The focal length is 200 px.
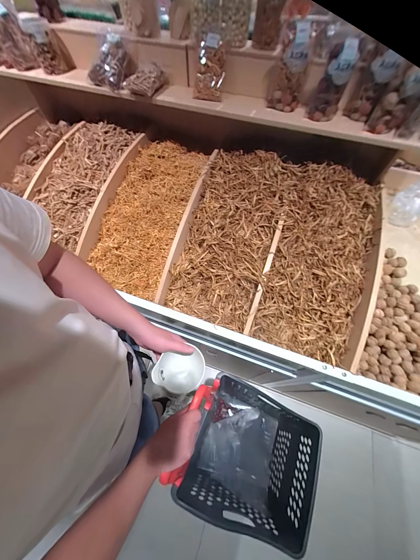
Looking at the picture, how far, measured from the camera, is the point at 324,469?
4.197 feet

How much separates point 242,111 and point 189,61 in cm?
19.7

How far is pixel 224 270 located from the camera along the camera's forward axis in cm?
63.6

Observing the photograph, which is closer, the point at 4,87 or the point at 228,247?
the point at 228,247

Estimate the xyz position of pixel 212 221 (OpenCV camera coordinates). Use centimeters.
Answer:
(1.0, -18.9, 65.5)

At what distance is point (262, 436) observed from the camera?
1.052 meters

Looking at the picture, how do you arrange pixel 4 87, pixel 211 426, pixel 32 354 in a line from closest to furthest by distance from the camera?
pixel 32 354 → pixel 4 87 → pixel 211 426

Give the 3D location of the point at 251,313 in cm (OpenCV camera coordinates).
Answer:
(12.1, 9.8, 59.6)

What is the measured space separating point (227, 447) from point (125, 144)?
4.586ft

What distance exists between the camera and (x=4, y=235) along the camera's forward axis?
9.21 inches

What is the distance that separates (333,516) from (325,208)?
1.646 m

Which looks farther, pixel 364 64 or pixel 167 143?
pixel 167 143

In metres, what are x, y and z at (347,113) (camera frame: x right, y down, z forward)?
(0.412, -0.499, 0.606)

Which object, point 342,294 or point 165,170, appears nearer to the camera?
point 342,294

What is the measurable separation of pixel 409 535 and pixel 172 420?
1.585 metres

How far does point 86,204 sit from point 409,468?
84.22 inches

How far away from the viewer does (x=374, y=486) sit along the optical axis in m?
1.169

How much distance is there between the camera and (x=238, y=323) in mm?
630

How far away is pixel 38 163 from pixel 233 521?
1518 millimetres

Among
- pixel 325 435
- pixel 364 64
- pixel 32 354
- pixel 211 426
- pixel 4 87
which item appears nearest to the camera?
pixel 32 354

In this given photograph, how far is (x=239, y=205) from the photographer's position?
65.1 cm

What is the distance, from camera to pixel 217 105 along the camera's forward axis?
63.4cm

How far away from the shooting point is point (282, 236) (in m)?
0.635
